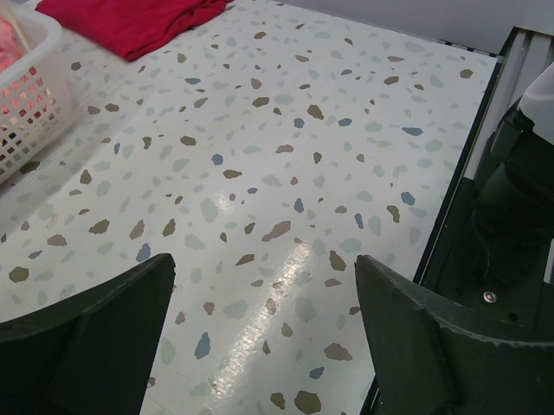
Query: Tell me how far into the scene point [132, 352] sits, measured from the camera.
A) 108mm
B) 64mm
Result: A
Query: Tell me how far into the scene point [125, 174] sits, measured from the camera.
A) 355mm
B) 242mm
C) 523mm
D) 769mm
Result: A
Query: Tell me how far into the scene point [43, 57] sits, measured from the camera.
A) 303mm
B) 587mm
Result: A
